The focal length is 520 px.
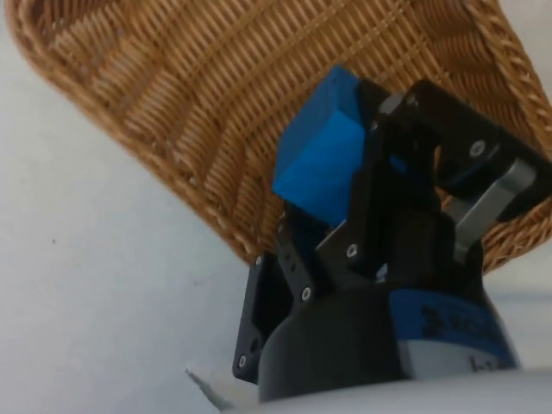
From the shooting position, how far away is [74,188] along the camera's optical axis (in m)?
0.36

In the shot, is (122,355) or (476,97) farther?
(122,355)

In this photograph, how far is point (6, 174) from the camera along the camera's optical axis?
352 mm

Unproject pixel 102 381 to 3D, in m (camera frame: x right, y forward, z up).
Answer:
(-0.158, 0.475, -0.149)

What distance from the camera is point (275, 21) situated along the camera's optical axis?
0.29 m

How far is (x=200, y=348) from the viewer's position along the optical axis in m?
0.46

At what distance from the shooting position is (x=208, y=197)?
0.30 m

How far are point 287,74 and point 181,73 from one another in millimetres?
61

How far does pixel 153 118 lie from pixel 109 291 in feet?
0.60

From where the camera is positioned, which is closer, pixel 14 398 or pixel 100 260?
pixel 100 260

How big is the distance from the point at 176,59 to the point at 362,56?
107 millimetres

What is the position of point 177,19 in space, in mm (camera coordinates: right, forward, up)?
(-55, 288, 107)

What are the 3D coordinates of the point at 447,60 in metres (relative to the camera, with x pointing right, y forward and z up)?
(0.097, 0.302, 0.089)

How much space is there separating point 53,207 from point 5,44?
11.3 centimetres

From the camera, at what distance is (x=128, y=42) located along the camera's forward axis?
0.948ft

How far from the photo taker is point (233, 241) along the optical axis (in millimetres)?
316

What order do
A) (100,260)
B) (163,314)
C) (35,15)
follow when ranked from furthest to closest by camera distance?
(163,314)
(100,260)
(35,15)

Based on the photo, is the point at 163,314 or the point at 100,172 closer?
the point at 100,172

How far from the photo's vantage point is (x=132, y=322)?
43.6 cm

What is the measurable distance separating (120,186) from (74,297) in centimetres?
11.3

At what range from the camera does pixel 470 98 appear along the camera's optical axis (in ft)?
1.03

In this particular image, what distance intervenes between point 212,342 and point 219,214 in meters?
0.19

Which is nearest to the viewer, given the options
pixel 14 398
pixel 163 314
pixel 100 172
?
pixel 100 172
